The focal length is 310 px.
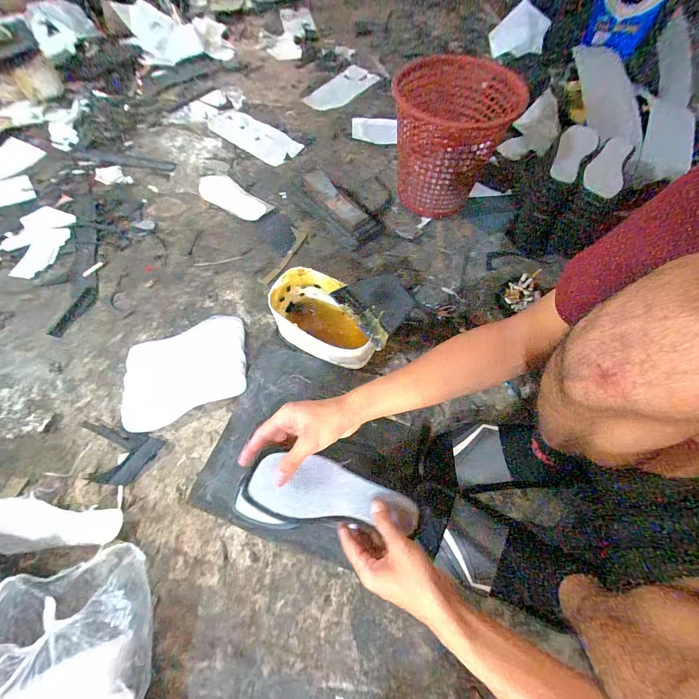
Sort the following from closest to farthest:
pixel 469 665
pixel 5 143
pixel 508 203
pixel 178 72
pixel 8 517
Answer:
1. pixel 469 665
2. pixel 8 517
3. pixel 508 203
4. pixel 5 143
5. pixel 178 72

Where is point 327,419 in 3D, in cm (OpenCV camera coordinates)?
(-2.7, 8.5, 37.8)

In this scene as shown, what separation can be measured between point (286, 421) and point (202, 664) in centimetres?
37.2

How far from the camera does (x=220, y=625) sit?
45.1 cm

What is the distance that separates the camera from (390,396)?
1.308 feet

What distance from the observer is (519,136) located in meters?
0.891

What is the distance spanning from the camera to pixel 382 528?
1.219 ft

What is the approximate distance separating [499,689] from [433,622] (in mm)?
65

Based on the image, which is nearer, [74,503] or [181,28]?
[74,503]

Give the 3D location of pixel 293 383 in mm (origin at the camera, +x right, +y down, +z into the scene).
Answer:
(-108, 65, 601)

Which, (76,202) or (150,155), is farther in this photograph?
(150,155)

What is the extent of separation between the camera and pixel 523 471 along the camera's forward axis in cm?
47.6

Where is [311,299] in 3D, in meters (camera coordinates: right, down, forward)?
(-0.079, -0.104, 0.653)

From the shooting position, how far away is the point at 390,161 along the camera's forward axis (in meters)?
0.864

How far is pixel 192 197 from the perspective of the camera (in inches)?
31.77

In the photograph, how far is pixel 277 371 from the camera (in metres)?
0.603

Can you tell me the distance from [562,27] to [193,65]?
1.168 metres

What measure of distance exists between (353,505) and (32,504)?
1.694ft

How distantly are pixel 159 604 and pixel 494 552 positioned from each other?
0.490 m

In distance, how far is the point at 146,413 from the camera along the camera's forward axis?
56.7 cm

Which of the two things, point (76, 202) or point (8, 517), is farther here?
point (76, 202)

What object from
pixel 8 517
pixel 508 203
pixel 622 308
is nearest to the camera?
pixel 622 308

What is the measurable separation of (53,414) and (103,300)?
9.65 inches
